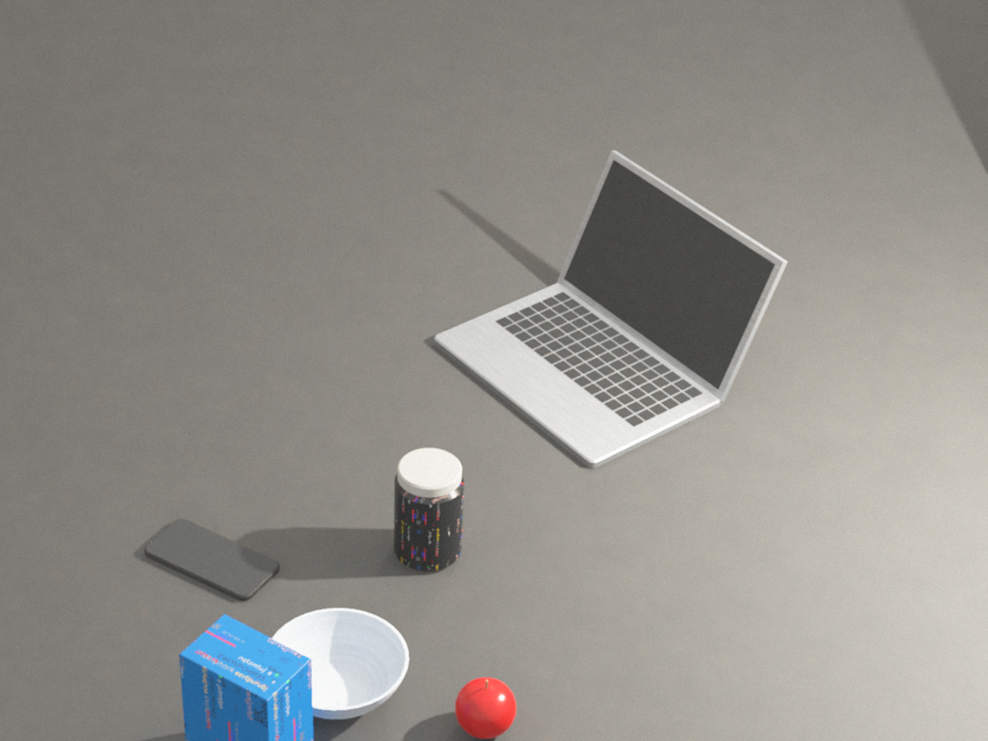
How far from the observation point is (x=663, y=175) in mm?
2956

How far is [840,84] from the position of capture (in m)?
3.19

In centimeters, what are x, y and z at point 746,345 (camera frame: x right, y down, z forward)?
(30.1, -3.0, 250.0)

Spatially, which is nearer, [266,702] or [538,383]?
[266,702]

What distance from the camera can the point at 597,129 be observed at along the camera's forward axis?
3052mm

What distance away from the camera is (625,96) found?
3133 mm

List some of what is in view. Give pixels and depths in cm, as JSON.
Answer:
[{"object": "phone", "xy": [212, 559], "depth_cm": 226.9}, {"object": "laptop", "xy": [626, 321], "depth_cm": 262.8}]

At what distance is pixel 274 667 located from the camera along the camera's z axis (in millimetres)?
1944

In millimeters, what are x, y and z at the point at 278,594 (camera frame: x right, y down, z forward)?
(-230, 239, 2241)

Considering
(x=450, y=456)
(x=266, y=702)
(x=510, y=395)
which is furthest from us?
(x=510, y=395)

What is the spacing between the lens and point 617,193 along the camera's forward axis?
2642 mm

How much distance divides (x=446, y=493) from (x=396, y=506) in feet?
0.21

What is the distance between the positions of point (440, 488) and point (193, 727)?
376 millimetres

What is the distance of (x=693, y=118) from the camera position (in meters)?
3.09

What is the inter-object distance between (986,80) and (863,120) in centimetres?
25.0

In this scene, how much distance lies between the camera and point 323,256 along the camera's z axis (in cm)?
276.1

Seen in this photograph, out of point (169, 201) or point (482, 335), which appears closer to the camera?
point (482, 335)

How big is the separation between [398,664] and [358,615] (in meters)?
0.07
